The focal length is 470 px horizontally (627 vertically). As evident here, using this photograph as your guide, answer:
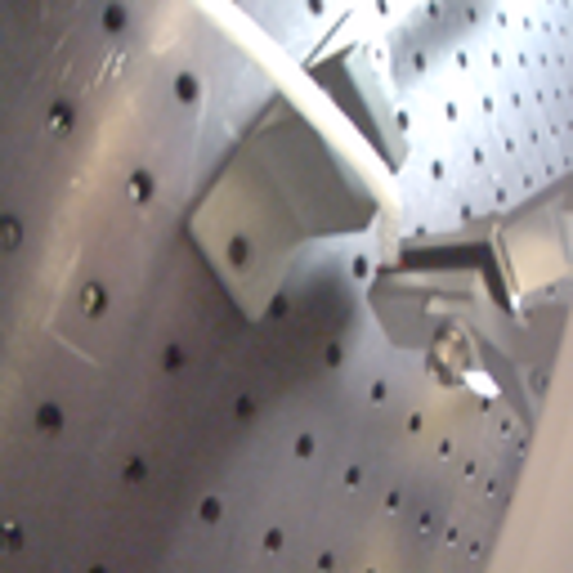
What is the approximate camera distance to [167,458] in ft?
0.391

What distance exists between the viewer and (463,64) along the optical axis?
20.4 centimetres

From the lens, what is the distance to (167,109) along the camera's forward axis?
11.8cm

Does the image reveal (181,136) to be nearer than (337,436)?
Yes

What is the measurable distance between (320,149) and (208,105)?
3.4 centimetres

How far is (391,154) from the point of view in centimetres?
12.8

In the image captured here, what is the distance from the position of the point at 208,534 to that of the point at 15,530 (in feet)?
0.175

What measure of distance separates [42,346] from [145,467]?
0.119 feet

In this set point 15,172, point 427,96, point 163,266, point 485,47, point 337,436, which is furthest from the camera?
point 485,47

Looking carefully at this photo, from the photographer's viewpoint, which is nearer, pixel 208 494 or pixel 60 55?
pixel 60 55

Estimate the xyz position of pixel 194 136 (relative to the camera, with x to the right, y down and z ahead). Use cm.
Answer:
(-2.6, -3.1, 12.3)

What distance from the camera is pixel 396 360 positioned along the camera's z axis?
0.560 feet

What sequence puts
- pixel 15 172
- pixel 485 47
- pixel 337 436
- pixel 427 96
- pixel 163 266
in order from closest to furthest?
1. pixel 15 172
2. pixel 163 266
3. pixel 337 436
4. pixel 427 96
5. pixel 485 47

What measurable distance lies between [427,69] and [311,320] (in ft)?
0.320

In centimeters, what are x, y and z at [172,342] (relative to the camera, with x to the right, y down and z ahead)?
(-3.1, 1.0, 12.0)

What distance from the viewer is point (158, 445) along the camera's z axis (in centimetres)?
11.8

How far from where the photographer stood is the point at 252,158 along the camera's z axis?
0.425ft

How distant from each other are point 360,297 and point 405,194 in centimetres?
3.7

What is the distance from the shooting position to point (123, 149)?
0.111 meters

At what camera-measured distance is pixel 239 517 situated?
0.132 meters

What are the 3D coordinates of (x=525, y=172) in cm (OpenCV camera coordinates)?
(13.0, -4.9, 23.5)

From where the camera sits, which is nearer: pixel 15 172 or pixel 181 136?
pixel 15 172

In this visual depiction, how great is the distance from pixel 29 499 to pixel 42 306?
0.116 feet
